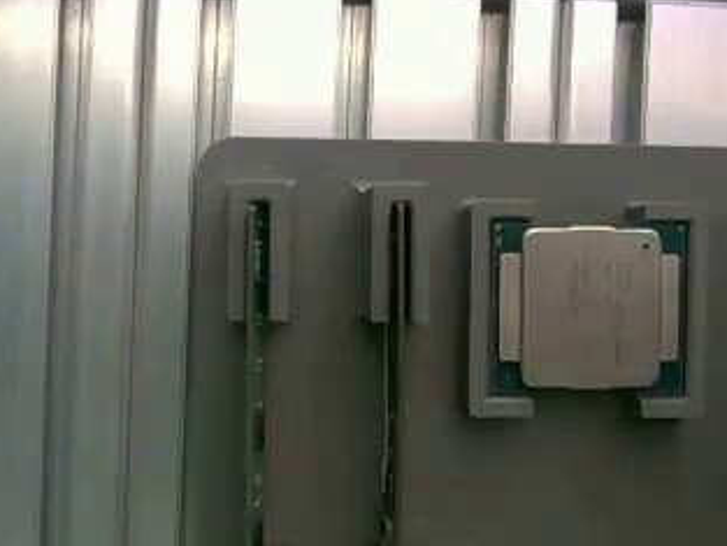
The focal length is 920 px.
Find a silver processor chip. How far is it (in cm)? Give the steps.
Location: (593, 277)
Endpoints: (591, 228), (591, 389)
Apparent span = 389 − 228 = 161 px
Physical span ≈ 4.3 cm
Depth = focal length × physical span ÷ apparent span = 920 × 4.3 ÷ 161 = 24.6 cm
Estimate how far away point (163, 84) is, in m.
0.258
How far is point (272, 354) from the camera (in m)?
0.254
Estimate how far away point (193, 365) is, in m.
0.257
